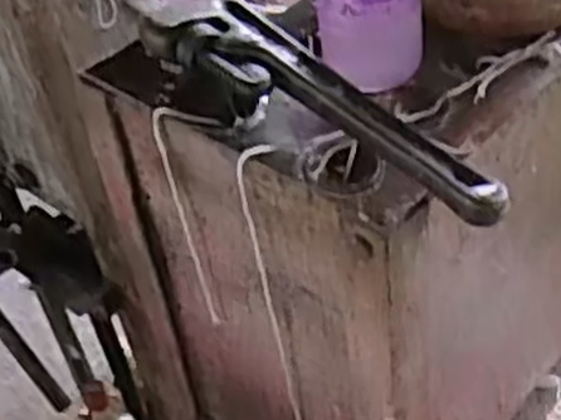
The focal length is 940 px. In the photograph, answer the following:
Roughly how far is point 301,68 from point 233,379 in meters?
0.286

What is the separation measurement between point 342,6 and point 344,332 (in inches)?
7.85

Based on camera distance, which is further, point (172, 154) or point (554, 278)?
point (554, 278)

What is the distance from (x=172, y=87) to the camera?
64.4 cm

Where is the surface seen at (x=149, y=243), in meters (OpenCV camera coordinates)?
(-0.094, 0.024, 0.693)

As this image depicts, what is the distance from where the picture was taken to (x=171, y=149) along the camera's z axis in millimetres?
595

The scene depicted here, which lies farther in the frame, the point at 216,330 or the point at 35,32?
the point at 35,32

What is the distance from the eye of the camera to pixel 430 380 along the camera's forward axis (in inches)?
24.16

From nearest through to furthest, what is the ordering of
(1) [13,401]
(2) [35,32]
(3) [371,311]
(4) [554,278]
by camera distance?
(3) [371,311], (4) [554,278], (2) [35,32], (1) [13,401]

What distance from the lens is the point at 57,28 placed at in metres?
1.081

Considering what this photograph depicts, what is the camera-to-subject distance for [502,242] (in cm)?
61.5

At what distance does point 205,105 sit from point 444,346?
0.224 m

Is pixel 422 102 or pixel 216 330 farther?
pixel 216 330

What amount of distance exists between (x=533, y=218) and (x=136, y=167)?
272mm

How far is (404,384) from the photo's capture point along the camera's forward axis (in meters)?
0.577

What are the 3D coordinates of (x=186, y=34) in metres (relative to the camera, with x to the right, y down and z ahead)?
(-0.058, -0.110, 0.601)

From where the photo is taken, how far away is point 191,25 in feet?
1.981

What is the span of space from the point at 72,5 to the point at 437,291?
67.3 centimetres

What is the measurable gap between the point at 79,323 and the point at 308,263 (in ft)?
3.705

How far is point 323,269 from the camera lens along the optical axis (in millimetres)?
556

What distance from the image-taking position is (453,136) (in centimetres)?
58.0

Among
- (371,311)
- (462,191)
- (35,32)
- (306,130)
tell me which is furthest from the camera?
(35,32)

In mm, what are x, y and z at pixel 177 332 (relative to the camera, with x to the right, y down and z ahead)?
(-80, 96, 753)
